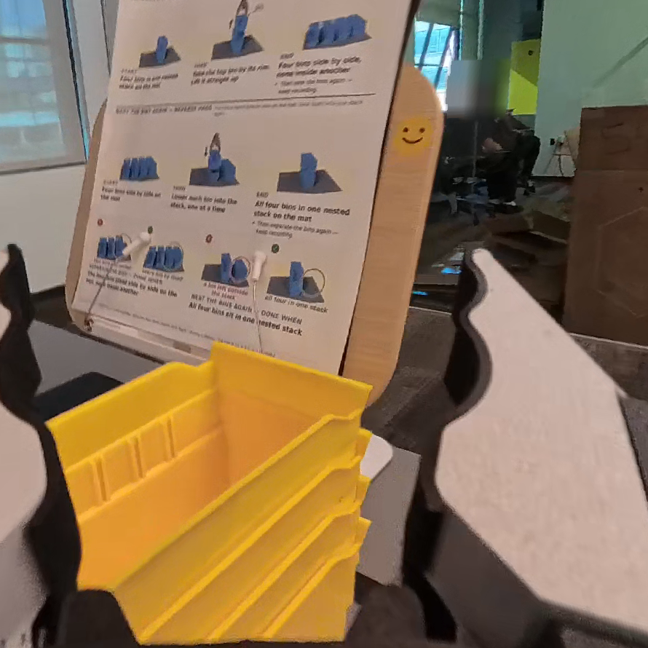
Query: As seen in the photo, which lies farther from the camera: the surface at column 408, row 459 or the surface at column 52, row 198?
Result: The surface at column 52, row 198
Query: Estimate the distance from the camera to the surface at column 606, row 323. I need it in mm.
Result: Approx. 2636 millimetres
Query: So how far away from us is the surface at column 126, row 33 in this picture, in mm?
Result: Approx. 490 millimetres
